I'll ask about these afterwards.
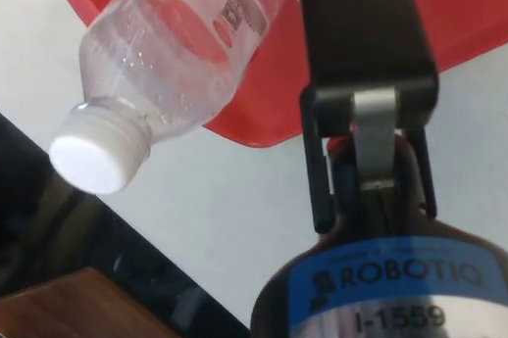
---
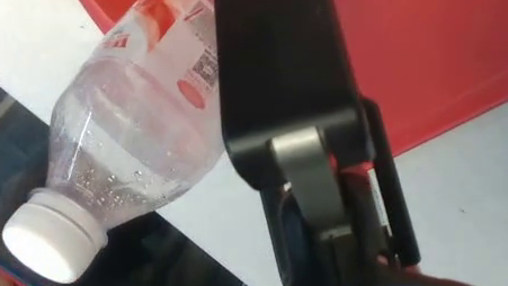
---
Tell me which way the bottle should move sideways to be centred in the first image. right
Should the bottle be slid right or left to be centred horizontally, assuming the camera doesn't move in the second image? right
